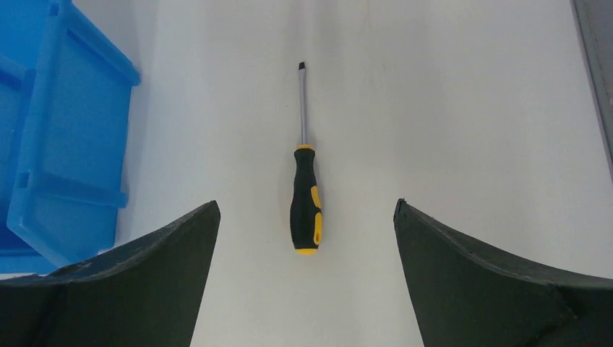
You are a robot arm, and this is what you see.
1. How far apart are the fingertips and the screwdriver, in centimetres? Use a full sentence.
The separation between the fingertips and the screwdriver measures 13.1 centimetres.
